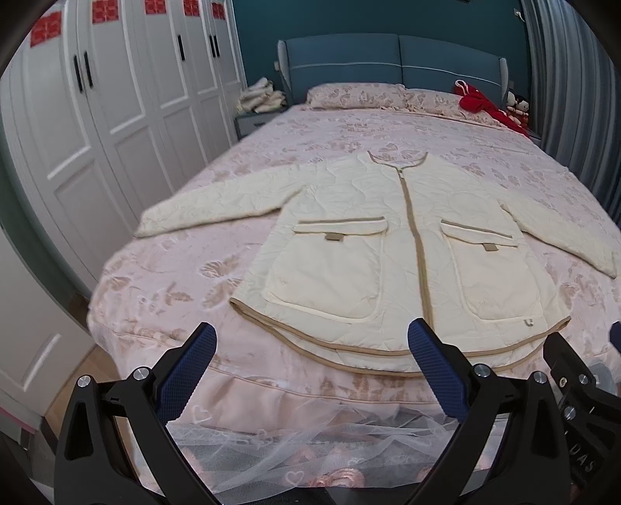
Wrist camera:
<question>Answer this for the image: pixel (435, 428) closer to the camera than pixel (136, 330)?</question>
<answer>yes</answer>
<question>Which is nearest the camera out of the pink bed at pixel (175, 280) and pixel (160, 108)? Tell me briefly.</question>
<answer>The pink bed at pixel (175, 280) is nearer the lens.</answer>
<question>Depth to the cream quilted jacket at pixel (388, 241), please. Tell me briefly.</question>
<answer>Around 14.2 inches.</answer>
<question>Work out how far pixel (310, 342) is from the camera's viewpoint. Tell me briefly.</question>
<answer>That's 10.5 inches.</answer>
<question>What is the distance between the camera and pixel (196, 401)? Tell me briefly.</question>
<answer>Pixel (196, 401) sits about 8.5 inches away.</answer>
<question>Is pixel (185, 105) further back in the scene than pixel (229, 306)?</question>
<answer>yes</answer>
